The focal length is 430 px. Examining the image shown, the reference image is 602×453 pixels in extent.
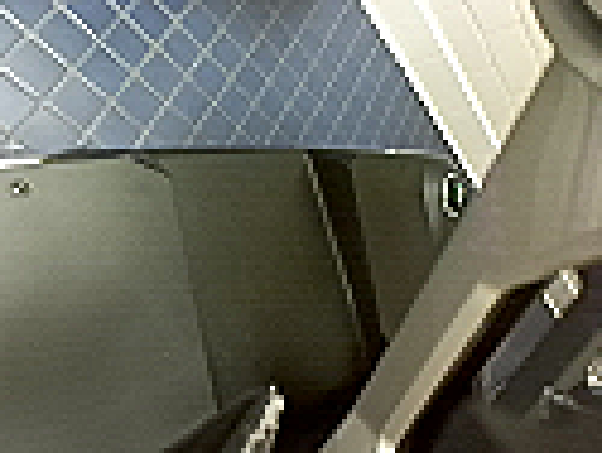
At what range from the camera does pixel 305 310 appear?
1.340 feet

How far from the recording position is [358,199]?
0.43 metres

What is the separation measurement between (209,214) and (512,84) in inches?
29.77

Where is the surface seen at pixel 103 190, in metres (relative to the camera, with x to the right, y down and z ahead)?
(-0.123, -0.022, 0.278)

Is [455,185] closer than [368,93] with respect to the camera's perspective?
Yes

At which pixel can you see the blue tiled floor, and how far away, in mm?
[170, 74], 591 mm

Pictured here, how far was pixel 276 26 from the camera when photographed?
713 millimetres

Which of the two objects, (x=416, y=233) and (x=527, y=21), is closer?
(x=416, y=233)

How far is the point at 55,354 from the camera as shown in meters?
0.25

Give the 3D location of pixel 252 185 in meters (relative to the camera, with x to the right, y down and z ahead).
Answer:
(-0.045, -0.038, 0.414)

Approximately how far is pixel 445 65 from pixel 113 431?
2.924 ft

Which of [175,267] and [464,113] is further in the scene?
[464,113]

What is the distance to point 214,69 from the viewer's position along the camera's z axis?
2.082 feet

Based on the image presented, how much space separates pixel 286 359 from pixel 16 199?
239mm

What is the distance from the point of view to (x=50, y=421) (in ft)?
0.80

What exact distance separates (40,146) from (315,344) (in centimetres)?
37.0

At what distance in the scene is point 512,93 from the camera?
2.868ft

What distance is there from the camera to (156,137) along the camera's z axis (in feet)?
1.88
